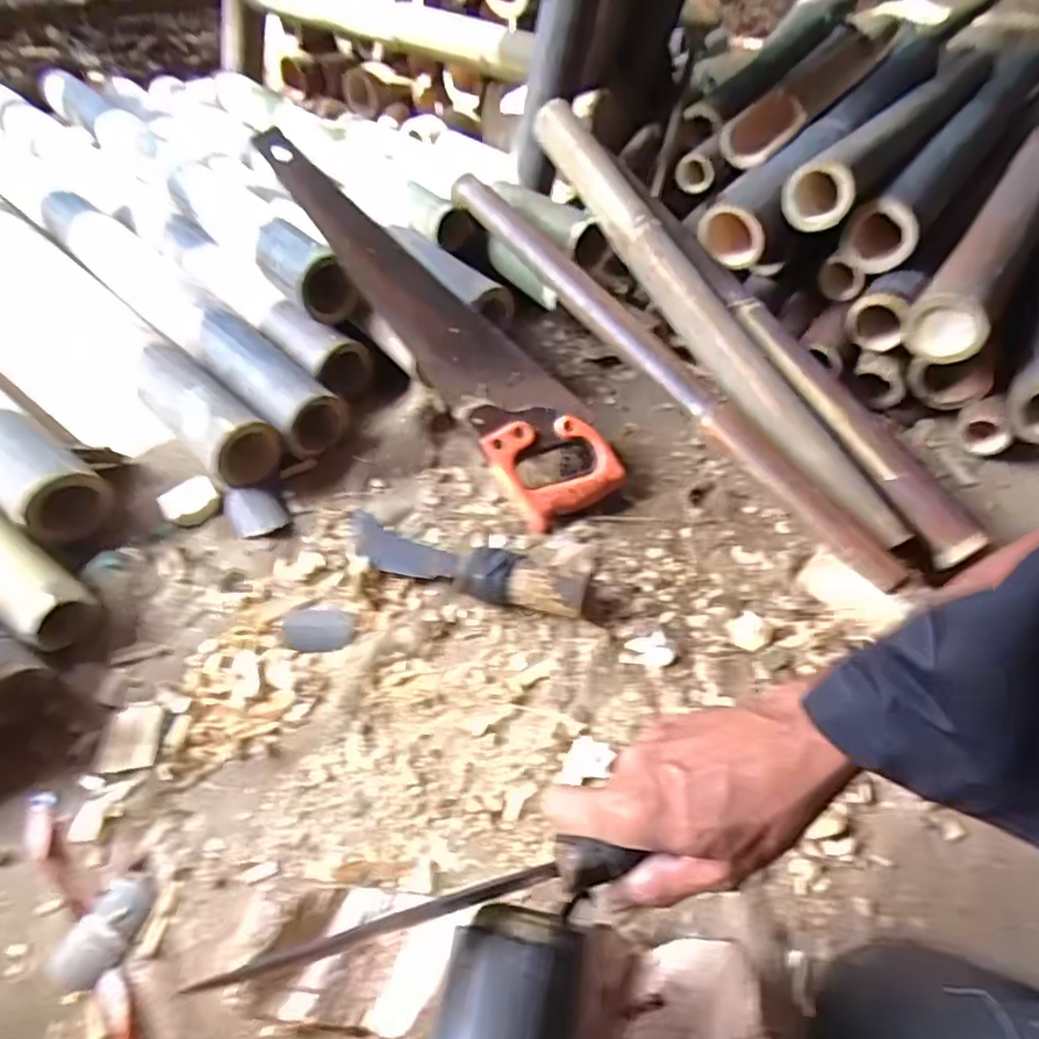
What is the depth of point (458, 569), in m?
0.608
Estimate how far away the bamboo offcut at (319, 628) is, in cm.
59.2
